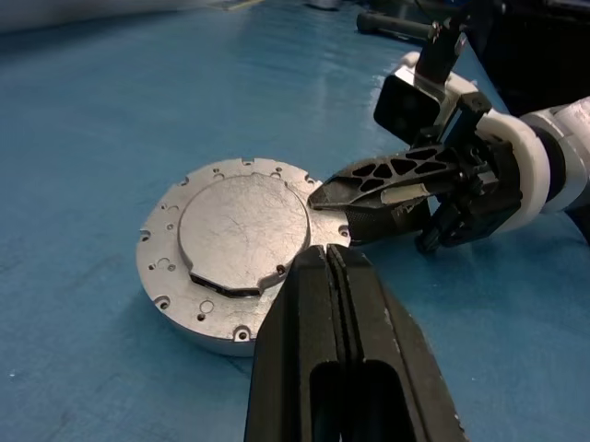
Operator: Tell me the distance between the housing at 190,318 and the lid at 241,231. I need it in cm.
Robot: 4.1
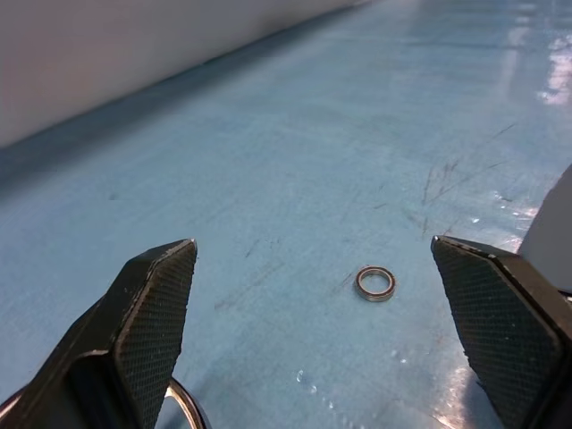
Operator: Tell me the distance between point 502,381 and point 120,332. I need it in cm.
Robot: 7.8
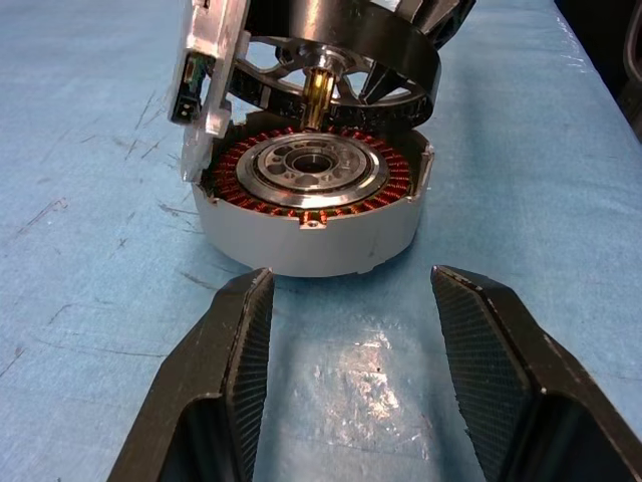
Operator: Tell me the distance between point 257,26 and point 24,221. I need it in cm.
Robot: 15.4
